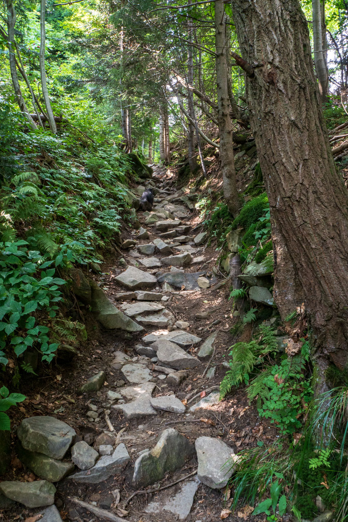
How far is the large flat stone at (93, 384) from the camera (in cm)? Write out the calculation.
Edges: (79, 395), (103, 371)
True span ≈ 40.1 cm
Apparent span = √((103 - 79)² + (395 - 371)²) = 34 px
Focal length ≈ 300 px
Distance from the camera = focal length · true span / apparent span = 300 · 40.1 / 34 = 353.8 cm
